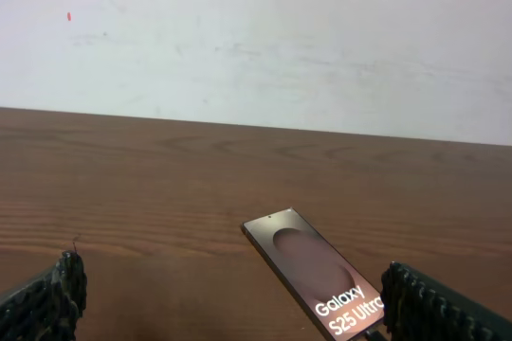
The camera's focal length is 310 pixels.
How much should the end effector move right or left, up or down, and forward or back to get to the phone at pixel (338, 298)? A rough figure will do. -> The move is 0.09 m right, 0.16 m down and 0.13 m forward.
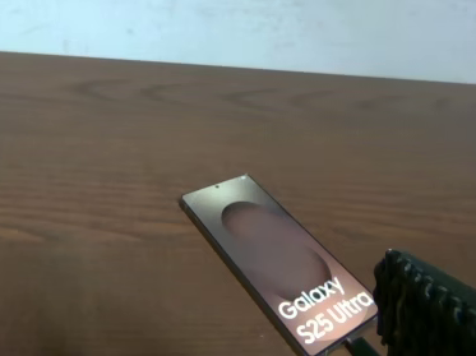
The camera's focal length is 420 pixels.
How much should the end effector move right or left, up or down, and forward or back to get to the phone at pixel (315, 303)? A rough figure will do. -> The move is 0.09 m right, 0.16 m down and 0.13 m forward.
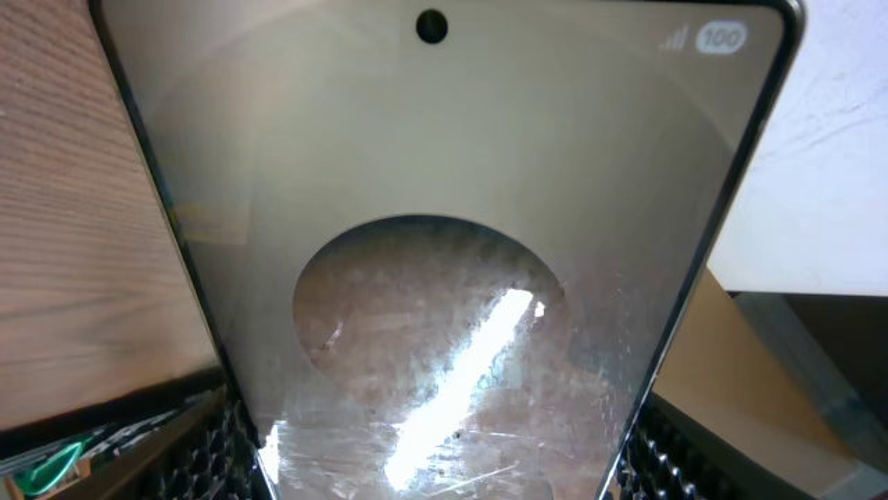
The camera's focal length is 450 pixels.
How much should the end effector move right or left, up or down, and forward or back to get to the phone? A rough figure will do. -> The move is 0.00 m right, 0.05 m up and 0.01 m back.
